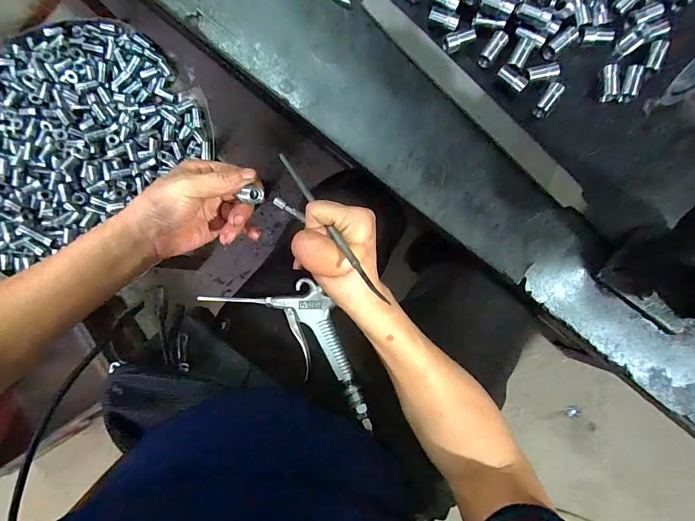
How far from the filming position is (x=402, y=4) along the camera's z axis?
308mm

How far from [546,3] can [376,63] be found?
0.143 m

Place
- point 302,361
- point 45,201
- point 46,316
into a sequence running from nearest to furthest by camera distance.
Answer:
point 46,316, point 302,361, point 45,201

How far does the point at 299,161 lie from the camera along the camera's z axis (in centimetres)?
90.7

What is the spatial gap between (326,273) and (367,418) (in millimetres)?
194

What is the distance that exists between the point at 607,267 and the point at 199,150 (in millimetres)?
504

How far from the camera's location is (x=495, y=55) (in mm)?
300

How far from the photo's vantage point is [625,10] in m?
0.299

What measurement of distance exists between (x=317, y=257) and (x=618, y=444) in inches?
40.61

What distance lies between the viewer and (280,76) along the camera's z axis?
0.317 metres

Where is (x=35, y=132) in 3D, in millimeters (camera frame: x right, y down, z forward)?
(-447, -184, 506)

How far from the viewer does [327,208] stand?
11.14 inches

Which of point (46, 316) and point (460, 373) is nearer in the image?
point (46, 316)

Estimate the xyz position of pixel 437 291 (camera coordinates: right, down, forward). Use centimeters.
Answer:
(9.5, 3.2, 37.2)

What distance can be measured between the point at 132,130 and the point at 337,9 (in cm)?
35.6

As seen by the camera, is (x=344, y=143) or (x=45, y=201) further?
(x=45, y=201)

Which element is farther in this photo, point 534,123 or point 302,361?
point 302,361

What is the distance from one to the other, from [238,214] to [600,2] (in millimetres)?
353

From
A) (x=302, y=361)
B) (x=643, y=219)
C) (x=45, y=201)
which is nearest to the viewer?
(x=643, y=219)

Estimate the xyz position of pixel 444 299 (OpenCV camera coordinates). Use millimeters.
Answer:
(99, 40, 362)

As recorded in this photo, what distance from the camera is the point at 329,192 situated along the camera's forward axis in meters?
0.508

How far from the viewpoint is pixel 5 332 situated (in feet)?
0.813

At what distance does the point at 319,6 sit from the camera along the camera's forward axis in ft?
1.016
